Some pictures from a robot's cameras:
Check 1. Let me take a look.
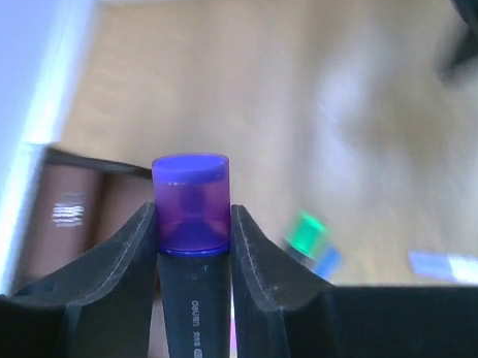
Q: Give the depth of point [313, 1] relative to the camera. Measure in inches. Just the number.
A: 17.5
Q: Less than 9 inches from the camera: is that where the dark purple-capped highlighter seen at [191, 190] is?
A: Yep
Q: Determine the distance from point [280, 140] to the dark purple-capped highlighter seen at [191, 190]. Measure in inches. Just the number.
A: 12.1
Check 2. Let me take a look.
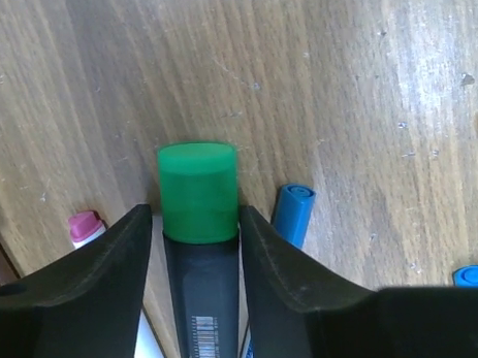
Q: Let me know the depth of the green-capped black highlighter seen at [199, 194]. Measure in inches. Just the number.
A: 5.2
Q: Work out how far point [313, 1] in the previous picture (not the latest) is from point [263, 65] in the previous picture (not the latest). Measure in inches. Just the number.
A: 3.5
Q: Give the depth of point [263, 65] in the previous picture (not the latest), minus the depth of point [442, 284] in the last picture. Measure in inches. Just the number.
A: 10.9
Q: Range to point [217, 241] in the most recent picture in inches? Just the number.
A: 5.5
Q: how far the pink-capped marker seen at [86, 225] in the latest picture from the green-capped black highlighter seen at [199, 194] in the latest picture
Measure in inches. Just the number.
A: 1.9
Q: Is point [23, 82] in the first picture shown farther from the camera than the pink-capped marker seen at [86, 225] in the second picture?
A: Yep
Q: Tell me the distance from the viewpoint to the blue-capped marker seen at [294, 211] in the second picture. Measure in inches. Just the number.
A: 5.6
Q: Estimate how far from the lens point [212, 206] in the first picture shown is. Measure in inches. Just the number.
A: 5.3
